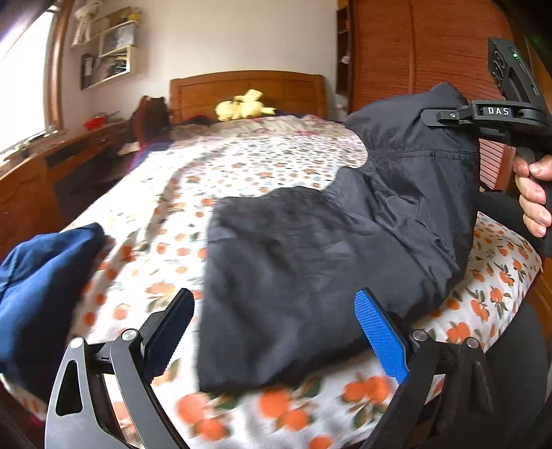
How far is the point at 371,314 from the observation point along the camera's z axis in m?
0.09

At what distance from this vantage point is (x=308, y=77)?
1.68 m

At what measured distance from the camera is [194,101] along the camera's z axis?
154.0 cm

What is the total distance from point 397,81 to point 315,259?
58.88 inches

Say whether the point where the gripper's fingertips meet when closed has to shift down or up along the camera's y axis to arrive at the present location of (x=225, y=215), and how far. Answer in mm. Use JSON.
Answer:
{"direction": "up", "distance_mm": 61}

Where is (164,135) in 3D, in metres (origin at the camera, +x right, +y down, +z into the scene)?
(-0.797, -0.700, 1.267)

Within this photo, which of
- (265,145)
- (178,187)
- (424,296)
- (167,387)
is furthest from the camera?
(265,145)

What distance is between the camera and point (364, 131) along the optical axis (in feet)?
0.85

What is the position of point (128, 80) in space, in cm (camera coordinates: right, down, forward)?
(-141.1, -146.8, 127.3)

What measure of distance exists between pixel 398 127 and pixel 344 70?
213.0 centimetres

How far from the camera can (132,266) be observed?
0.867 ft

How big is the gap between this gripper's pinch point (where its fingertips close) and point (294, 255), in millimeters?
115

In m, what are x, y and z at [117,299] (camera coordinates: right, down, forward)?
(-0.201, 0.086, 0.207)

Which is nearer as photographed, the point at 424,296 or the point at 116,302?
the point at 424,296

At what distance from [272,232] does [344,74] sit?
7.293 ft

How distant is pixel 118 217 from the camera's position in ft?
1.33

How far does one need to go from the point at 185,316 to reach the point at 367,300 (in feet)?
0.30

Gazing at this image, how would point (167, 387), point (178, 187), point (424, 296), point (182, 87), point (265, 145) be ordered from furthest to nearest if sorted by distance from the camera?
1. point (182, 87)
2. point (265, 145)
3. point (178, 187)
4. point (424, 296)
5. point (167, 387)

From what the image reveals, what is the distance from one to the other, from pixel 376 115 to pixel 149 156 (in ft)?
3.51

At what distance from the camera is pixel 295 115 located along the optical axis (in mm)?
1685

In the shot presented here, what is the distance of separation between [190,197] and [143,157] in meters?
0.75

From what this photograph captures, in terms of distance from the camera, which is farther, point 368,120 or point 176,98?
point 176,98

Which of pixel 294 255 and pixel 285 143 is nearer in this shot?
pixel 294 255

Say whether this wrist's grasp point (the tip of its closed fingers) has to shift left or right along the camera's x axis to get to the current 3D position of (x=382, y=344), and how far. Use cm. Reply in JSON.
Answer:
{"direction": "right", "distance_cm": 4.6}

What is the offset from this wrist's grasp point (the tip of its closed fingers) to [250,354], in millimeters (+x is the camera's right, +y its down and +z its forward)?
(-18, 58, 12)

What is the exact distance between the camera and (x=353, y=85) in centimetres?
143.9

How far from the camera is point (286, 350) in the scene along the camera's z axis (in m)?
0.15
